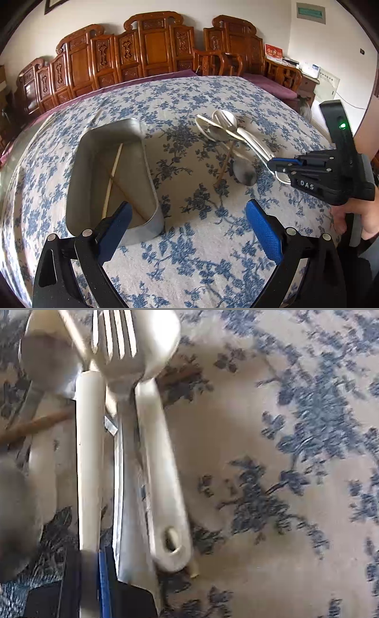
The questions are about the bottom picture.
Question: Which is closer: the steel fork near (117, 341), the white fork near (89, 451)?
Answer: The white fork.

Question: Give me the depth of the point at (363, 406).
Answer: 23.8 centimeters.

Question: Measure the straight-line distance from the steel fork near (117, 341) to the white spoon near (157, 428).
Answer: 6.3 centimeters.

